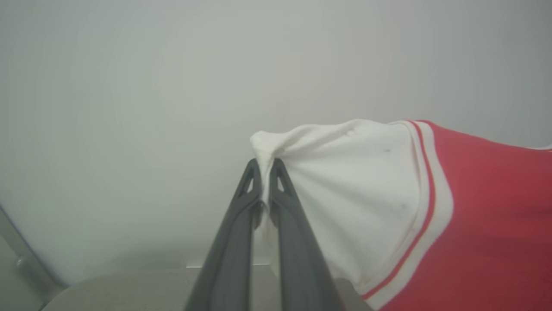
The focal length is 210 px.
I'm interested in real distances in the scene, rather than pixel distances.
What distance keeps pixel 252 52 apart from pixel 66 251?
70.5 centimetres

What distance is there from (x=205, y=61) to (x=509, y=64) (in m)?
0.595

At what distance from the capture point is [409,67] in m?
0.392

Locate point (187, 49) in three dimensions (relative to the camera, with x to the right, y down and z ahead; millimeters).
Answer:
(-153, -175, 368)

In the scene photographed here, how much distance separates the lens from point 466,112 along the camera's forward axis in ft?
1.410

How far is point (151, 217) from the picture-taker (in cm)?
51.5

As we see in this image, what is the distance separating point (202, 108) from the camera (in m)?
0.410

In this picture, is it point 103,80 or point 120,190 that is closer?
point 103,80

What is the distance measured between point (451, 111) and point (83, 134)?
2.511ft

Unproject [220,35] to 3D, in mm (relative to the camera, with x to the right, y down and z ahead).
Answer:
(-94, -196, 361)

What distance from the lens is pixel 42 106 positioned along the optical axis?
398 millimetres

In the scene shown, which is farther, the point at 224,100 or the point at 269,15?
the point at 224,100

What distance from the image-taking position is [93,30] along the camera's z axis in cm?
34.9

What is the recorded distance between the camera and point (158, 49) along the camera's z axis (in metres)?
0.366

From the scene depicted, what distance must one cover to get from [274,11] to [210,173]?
13.41 inches

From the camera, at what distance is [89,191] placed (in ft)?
1.582
